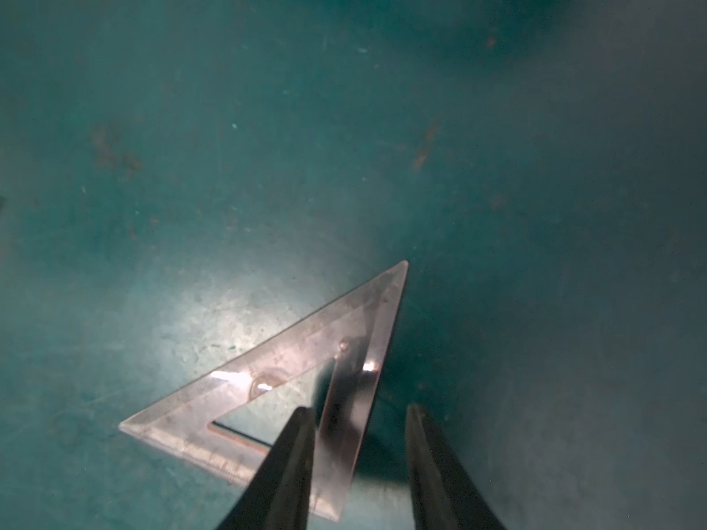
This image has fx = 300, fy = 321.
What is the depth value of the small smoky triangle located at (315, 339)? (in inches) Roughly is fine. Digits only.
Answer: 4
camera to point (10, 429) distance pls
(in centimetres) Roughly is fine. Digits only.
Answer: 13
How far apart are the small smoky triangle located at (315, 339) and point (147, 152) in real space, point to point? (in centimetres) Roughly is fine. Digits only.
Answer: 9
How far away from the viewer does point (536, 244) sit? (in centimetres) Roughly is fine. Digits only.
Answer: 10
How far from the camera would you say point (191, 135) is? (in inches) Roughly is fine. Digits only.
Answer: 4
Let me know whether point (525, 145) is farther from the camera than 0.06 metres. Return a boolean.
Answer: True
